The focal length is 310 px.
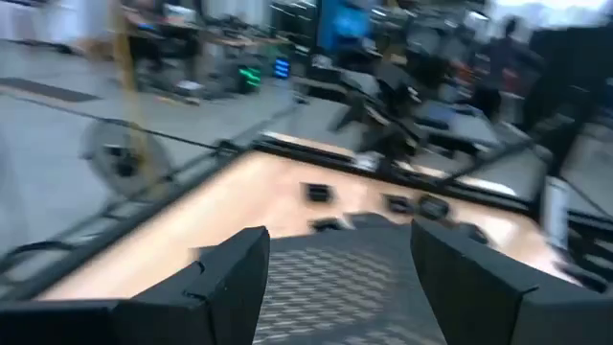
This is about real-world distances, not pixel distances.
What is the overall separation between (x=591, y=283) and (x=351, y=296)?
0.571 metres

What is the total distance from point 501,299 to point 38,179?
2897 millimetres

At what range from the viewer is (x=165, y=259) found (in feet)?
1.492

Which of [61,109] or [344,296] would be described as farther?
[61,109]

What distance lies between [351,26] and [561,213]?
0.964 meters

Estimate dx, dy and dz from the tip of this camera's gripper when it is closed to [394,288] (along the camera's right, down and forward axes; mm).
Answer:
(59, 73, 142)

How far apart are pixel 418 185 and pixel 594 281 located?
372 mm

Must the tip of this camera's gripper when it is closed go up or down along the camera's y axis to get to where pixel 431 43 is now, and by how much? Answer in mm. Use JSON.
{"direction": "up", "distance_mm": 231}

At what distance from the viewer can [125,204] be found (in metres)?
2.053

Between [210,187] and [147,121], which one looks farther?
[147,121]

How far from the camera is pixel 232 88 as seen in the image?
5.202 meters

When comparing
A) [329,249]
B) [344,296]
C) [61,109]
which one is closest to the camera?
[344,296]

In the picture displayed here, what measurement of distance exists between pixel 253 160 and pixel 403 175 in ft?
1.298

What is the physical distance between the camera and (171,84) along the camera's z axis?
4872mm

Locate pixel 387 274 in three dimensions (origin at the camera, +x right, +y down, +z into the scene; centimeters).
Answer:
(6.7, 8.5, 26.5)

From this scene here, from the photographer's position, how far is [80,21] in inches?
215.36

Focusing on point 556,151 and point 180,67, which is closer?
point 556,151

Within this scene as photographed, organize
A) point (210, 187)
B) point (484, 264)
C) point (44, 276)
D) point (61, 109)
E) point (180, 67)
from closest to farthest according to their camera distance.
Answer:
point (484, 264) < point (44, 276) < point (210, 187) < point (61, 109) < point (180, 67)

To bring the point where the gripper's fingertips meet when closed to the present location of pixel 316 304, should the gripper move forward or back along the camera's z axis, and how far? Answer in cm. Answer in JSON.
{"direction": "forward", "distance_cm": 11.5}

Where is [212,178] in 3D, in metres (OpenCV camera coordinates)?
(-0.216, 0.008, 0.693)

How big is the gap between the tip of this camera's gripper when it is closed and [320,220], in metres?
0.493

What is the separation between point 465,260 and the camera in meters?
0.074

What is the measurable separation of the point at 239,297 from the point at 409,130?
0.456 m

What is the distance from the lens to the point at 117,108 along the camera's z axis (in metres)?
3.895

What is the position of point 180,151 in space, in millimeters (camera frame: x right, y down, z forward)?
(-1251, -227, 3017)

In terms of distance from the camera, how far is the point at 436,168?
907 mm

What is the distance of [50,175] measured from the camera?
2.264 metres
